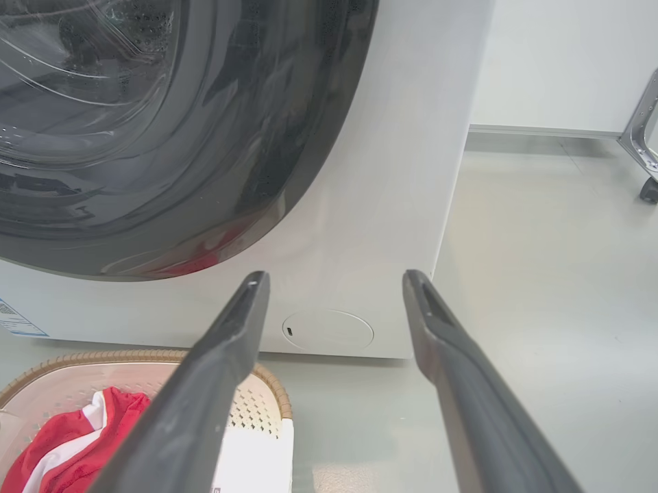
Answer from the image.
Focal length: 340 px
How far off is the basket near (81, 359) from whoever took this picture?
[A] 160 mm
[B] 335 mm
[B] 335 mm
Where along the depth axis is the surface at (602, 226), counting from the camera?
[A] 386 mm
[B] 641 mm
[B] 641 mm
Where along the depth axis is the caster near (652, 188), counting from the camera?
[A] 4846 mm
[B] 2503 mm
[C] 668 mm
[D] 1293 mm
[C] 668 mm
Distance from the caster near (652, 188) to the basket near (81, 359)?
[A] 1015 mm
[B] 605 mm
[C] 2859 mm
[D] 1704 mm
[A] 1015 mm
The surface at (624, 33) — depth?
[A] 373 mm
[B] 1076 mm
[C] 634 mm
[C] 634 mm
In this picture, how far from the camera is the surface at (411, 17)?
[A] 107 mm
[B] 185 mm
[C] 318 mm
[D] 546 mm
[B] 185 mm
